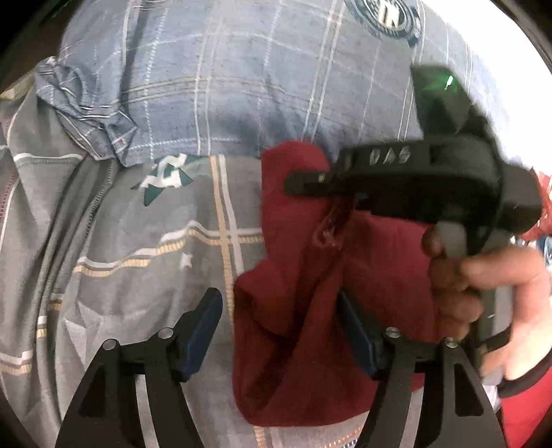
Measure the grey patterned bedsheet at <138, 241> to the point at <243, 110>, straight line. Measure in inches.
Approx. 7.8 in
Now determine: the point at <404, 73> or the grey patterned bedsheet at <138, 241>, which is farther from the camera?
The point at <404, 73>
dist the point at <291, 325> to the blue plaid pillow at <242, 79> (inches)?
Approx. 10.6 in
Let me check the distance from the point at <166, 311> to the point at <404, 73>. Measure in inches.
Approx. 17.3 in
How much distance lies between the point at <245, 143> and the point at <271, 106>, point to point (inches)?
Approx. 2.5 in
What's the camera depth reading for the blue plaid pillow at <242, 79> (inches)?
Approx. 8.5 in
How far from the camera would you say the point at <271, 106> is (inches)?
Approx. 9.5 in
If I'm looking through this camera, how far away is the point at <166, 87> (inches)?
Approx. 8.0 in
